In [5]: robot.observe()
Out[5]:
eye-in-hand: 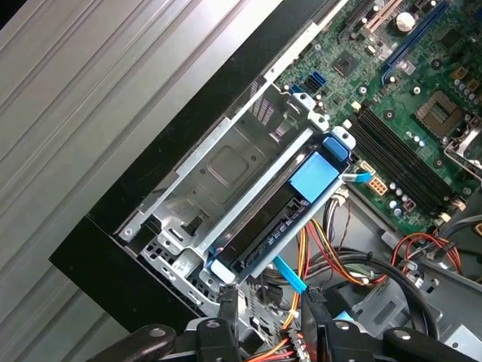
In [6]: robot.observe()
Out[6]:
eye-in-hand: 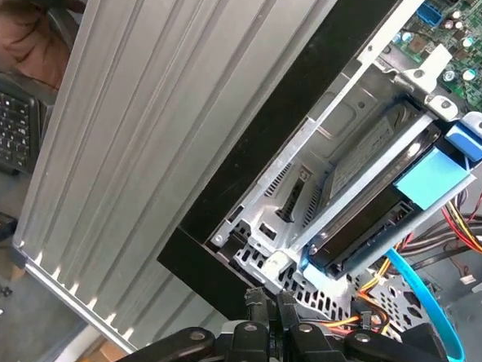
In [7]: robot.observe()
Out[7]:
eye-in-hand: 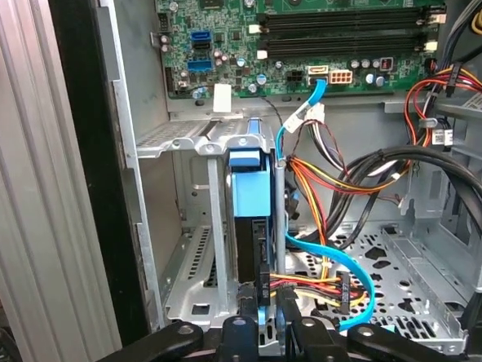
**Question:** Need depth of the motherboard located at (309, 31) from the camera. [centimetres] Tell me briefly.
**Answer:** Somewhere near 28.0 cm.

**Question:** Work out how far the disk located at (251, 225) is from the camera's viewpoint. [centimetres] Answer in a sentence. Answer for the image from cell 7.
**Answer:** Its depth is about 19.6 cm.

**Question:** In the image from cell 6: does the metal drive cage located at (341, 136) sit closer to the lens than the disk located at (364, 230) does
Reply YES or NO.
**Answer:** NO.

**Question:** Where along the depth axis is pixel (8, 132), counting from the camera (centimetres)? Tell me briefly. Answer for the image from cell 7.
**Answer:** 34.4 cm or so.

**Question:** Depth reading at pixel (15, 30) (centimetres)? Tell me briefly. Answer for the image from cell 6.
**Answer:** Close to 61.4 cm.

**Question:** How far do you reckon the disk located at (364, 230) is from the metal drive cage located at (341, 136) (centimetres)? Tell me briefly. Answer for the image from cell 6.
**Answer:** About 15.3 cm, straight-line.

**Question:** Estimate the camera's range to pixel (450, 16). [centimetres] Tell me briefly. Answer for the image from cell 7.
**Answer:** 28.2 cm, roughly.

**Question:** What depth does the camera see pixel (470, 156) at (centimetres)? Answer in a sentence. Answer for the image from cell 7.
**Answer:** I'd estimate 24.6 cm.

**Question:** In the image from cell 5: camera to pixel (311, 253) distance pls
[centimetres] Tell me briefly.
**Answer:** Estimated at 33.3 cm.

